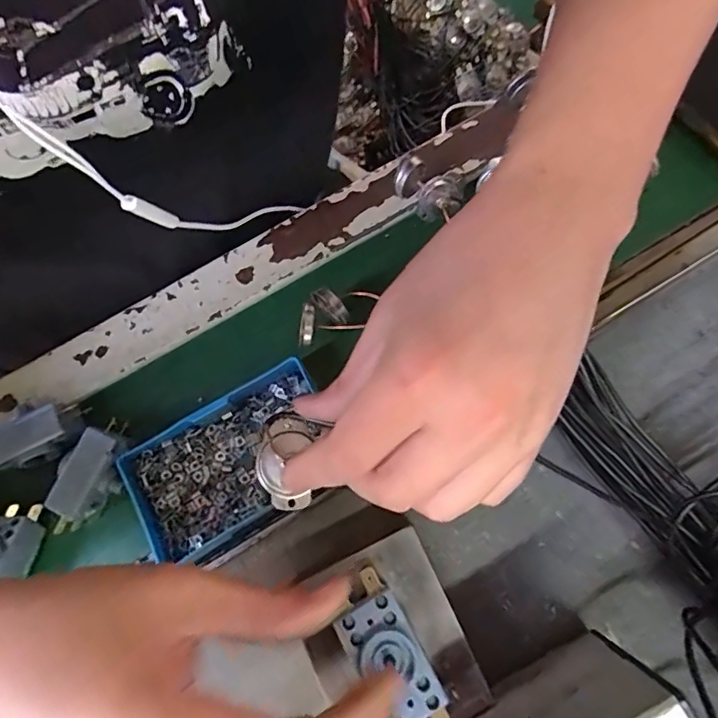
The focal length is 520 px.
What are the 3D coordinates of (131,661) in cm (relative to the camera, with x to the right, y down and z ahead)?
(-6.4, 8.5, 15.1)

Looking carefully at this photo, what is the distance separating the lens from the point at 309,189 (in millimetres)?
299

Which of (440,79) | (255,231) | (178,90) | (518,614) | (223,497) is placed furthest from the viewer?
(440,79)

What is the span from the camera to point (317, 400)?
8.50 inches

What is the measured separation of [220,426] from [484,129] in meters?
0.253

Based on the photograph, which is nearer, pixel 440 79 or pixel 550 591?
pixel 550 591

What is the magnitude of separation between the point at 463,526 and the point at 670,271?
0.665ft

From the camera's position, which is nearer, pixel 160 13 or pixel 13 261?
pixel 160 13

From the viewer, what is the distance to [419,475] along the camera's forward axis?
17.9 centimetres

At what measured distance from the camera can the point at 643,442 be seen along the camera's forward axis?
0.248 metres

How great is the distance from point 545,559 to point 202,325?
23.6 centimetres

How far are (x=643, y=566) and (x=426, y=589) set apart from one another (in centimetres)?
11.3

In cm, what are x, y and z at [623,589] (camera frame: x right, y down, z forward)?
(13.0, 11.3, 25.8)

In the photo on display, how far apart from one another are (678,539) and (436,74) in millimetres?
702

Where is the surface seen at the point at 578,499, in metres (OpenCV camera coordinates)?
(0.111, 0.071, 0.264)

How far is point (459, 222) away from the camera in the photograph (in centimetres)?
18.8

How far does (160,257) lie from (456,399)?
23.2 cm

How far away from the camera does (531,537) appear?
0.866 feet

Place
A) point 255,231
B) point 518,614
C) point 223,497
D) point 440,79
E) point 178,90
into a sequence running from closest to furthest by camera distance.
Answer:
point 178,90, point 518,614, point 223,497, point 255,231, point 440,79

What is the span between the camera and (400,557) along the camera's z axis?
240 mm

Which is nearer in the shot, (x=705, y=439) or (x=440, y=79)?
(x=705, y=439)

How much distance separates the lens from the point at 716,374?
0.907 feet

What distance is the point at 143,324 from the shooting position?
33.2cm
